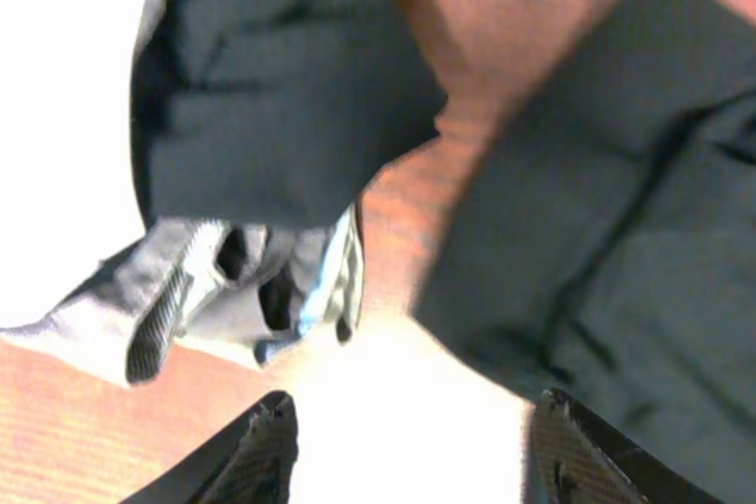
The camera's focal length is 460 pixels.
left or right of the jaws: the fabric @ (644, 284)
right
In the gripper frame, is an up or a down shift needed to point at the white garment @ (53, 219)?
up
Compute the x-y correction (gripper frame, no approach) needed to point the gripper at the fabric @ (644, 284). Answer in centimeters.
right by 11.1 cm; down by 3.9 cm
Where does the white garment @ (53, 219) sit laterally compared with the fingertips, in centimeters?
left by 10.1 cm
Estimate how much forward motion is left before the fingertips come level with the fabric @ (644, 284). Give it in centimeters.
about 12.0 cm
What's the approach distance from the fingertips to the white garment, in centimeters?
about 4.7 cm
